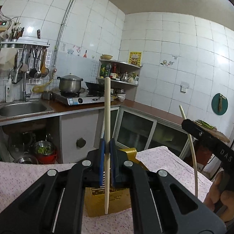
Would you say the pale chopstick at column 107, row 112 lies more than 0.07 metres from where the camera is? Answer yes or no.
yes
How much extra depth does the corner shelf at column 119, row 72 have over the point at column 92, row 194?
approx. 1.74 metres
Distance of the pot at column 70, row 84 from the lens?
approx. 1.01 metres
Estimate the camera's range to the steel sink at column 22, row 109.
approx. 0.69 metres
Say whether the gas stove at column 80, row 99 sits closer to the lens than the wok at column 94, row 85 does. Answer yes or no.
yes
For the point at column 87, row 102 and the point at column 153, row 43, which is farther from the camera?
the point at column 153, row 43
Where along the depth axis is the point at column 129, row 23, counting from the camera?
approx. 1.74 metres
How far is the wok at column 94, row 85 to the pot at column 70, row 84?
approx. 0.39 metres
